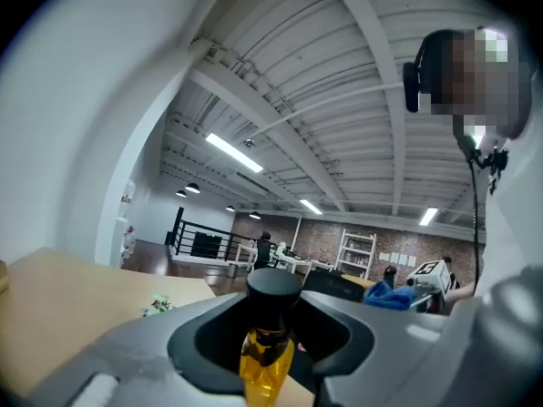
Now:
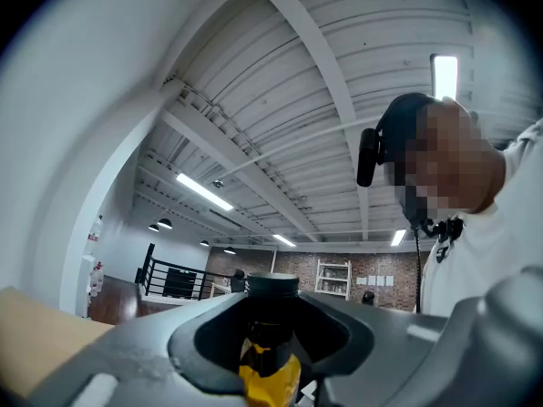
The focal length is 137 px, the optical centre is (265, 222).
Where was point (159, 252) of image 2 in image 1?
[188, 215]
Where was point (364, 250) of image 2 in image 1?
[392, 226]
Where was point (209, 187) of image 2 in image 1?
[239, 146]
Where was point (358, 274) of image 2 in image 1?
[382, 249]
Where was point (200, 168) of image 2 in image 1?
[230, 128]
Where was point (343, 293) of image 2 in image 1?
[365, 266]
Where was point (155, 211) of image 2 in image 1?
[182, 177]
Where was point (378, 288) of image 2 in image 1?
[399, 266]
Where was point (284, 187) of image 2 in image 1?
[317, 148]
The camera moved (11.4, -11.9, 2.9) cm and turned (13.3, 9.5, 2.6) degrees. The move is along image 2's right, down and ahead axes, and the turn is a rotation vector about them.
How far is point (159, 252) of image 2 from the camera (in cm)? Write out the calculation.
Match in image 1: (188, 215)
Lens distortion: too large to triangulate
Estimated depth ≈ 483.5 cm
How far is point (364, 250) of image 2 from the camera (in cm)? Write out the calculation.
Match in image 1: (392, 226)
Lens distortion: too large to triangulate
Estimated depth ≈ 388.9 cm
